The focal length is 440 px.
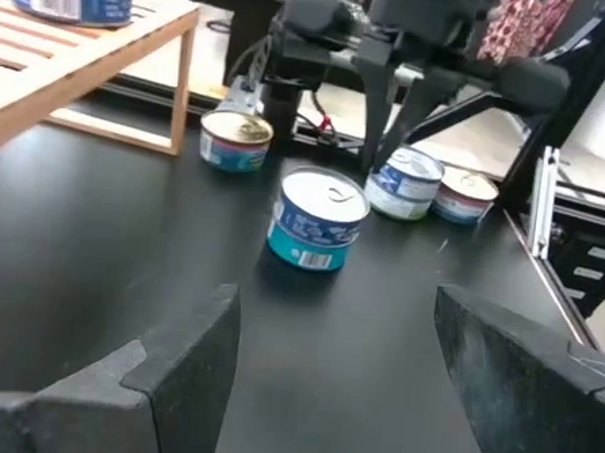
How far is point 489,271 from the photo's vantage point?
1.638 ft

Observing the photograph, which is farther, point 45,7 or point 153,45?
point 153,45

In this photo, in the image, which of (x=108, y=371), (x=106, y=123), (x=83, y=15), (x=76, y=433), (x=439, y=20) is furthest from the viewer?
(x=106, y=123)

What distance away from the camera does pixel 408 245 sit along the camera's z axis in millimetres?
496

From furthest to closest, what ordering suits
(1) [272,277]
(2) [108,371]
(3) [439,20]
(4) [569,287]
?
(4) [569,287] → (1) [272,277] → (3) [439,20] → (2) [108,371]

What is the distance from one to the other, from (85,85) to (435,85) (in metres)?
0.21

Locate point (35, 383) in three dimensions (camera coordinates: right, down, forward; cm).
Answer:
(-16.2, 9.5, 26.3)

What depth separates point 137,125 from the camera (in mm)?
549

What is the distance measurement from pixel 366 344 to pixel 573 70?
1.420ft

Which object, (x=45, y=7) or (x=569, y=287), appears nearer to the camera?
(x=45, y=7)

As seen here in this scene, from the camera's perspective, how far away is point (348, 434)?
0.29 meters

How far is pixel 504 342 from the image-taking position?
7.6 centimetres

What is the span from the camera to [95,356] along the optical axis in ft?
0.94

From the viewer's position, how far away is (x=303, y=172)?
1.427 ft

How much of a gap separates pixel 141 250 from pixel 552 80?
330 mm

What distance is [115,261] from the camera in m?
0.36

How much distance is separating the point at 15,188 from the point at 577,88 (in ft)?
2.09

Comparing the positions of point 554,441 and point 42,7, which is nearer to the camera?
point 554,441

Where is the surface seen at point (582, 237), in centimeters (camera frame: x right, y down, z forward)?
(41.6, 1.6, 64.8)

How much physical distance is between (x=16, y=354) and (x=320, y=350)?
0.21 metres

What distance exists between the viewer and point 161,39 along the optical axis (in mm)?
364

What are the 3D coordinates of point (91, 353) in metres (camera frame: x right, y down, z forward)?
(-0.140, 0.084, 0.289)

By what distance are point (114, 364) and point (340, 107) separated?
2.548ft
